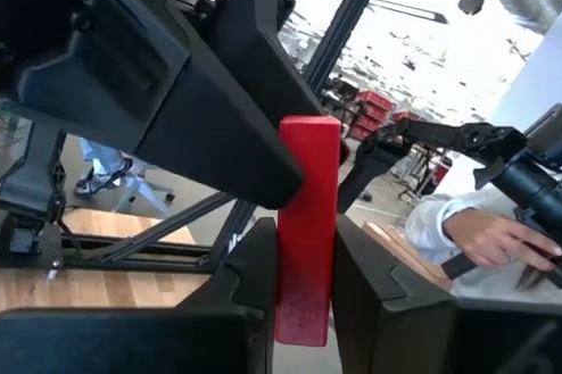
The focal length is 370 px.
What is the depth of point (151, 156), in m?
0.088
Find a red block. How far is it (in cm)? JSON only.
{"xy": [308, 133], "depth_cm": 9.0}
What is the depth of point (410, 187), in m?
5.695
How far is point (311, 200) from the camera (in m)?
0.093
